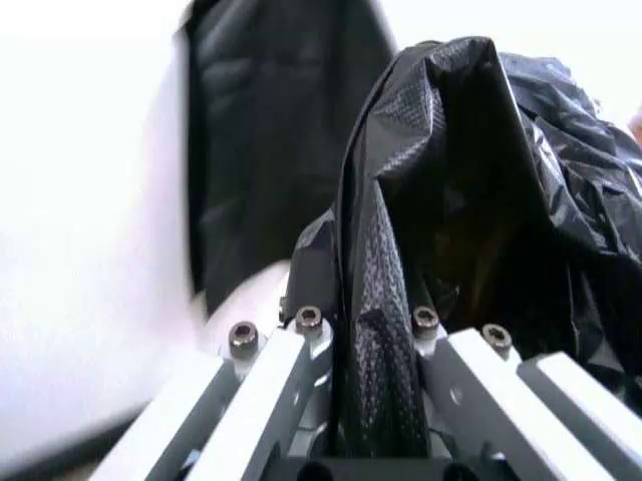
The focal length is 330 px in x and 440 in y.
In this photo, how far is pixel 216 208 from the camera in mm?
392

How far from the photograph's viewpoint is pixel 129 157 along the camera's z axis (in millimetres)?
351

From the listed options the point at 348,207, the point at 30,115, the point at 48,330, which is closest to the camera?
the point at 348,207

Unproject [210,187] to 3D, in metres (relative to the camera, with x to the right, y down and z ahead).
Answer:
(-0.124, -0.047, 0.372)

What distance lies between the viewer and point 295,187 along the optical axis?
47.4 centimetres

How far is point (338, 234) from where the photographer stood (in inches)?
4.46

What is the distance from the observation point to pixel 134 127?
1.129ft

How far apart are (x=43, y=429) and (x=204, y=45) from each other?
0.392 meters

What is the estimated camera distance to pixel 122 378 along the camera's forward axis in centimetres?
43.5

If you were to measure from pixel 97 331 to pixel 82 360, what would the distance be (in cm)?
3.2

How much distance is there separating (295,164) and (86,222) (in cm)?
25.4

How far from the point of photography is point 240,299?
0.507 meters

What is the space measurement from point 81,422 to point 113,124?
0.296 meters

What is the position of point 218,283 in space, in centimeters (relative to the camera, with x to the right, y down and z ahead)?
(-13.4, 4.1, 43.3)

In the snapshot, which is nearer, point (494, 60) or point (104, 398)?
point (494, 60)

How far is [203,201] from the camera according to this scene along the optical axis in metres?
0.378

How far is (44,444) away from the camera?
39.9cm

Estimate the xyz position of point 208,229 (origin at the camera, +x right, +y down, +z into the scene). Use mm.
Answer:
(-133, -11, 392)

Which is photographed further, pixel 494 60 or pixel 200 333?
pixel 200 333

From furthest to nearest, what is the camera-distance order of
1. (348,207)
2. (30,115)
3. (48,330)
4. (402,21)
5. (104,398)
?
(402,21)
(104,398)
(48,330)
(30,115)
(348,207)

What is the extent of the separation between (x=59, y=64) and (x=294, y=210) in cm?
29.0

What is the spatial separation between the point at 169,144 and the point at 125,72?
6.9 cm
